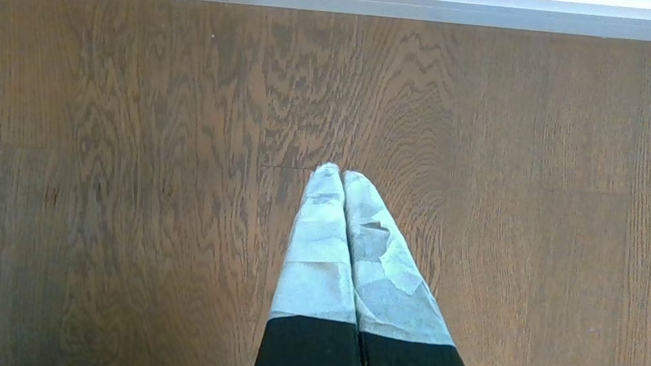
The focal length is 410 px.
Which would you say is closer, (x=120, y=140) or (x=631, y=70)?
(x=120, y=140)

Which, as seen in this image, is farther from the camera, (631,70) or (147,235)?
(631,70)

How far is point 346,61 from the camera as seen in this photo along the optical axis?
579 mm

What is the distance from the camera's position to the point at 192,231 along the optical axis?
1.830 feet

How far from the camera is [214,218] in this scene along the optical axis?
1.839 ft

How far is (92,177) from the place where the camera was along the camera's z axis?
550mm

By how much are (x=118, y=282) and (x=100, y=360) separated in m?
0.112

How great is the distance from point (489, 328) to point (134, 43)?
0.635 m

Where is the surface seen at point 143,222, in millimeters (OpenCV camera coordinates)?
(-252, 54, 553)

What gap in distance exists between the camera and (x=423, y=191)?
22.93 inches

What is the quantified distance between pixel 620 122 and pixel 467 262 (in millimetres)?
294

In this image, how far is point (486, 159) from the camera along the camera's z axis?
1.937 ft

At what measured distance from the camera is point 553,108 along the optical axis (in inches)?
23.61

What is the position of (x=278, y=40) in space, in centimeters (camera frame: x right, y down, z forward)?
(-6.5, -19.5, 57.4)

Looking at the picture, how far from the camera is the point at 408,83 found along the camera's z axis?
22.99 inches

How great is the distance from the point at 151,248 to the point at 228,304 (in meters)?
0.132

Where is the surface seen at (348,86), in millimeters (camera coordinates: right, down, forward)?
(31, -133, 578)

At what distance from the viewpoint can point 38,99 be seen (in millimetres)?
548

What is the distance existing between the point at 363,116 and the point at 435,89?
10.7 cm

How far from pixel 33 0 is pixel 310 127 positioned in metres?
0.417
